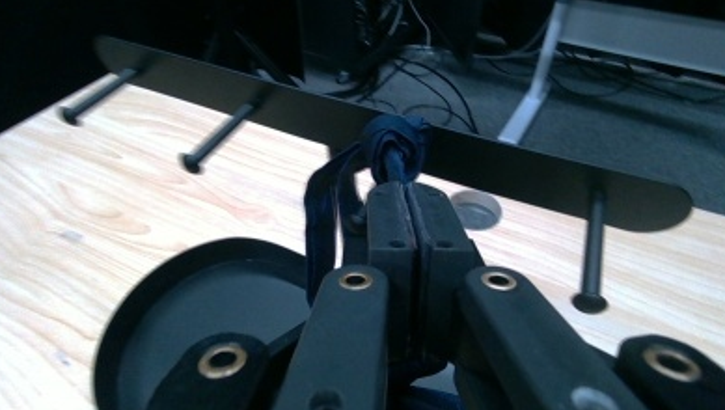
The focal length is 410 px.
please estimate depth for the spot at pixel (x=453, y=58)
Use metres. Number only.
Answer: 1.781
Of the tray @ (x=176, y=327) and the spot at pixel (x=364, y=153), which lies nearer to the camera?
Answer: spot at pixel (x=364, y=153)
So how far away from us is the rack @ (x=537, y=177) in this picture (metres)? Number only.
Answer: 0.133
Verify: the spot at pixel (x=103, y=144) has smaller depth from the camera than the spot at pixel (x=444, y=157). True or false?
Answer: False
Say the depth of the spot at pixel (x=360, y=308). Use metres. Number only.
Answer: 0.067
